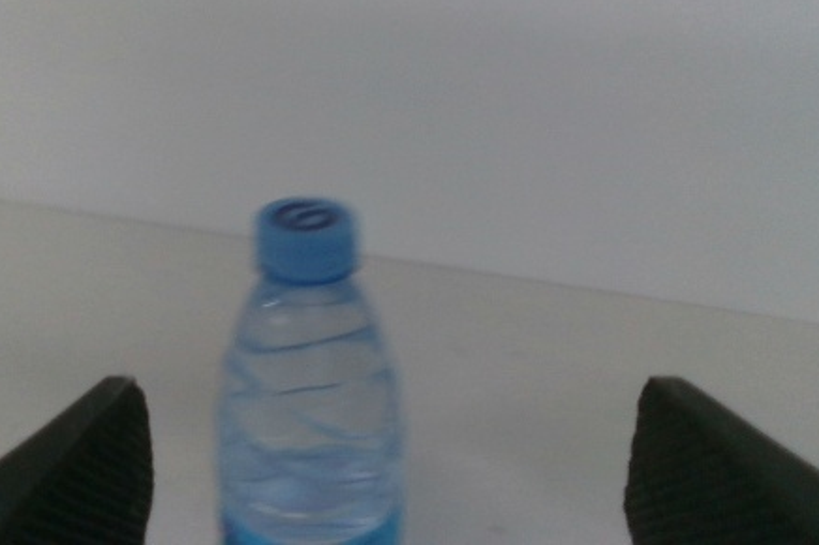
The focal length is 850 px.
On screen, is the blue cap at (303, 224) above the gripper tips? Yes.
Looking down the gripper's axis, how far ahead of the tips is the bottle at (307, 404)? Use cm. About 10.9 cm, forward only.
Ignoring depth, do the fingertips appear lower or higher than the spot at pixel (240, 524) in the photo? In the photo, the fingertips appear higher than the spot at pixel (240, 524).
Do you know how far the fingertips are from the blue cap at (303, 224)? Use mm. Around 121 mm to the blue cap at (303, 224).
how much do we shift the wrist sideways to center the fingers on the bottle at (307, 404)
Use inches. 0.8 in to the left, approximately.
